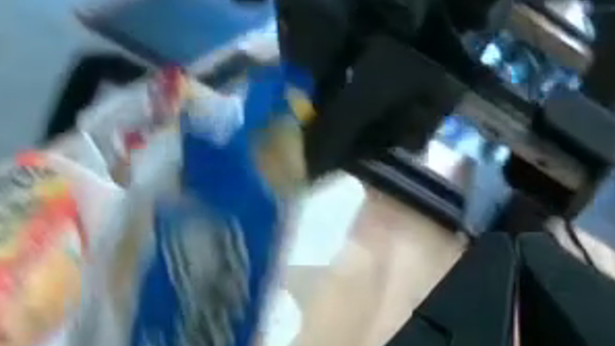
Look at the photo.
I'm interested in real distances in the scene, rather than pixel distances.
Distance between point <137, 75> and point <119, 81> please
No need to be exact. Don't use digits.
seventeen millimetres
Hey, which is nearer the camera, point <94, 160> or point <137, 75>?
point <94, 160>
Give me the depth of point <336, 291>. No need to be exact. Don't use digits.
six hundred ten millimetres
How far does the camera sit from point <23, 135>? No need to be exact. Don't use digits.
one thousand nine hundred six millimetres
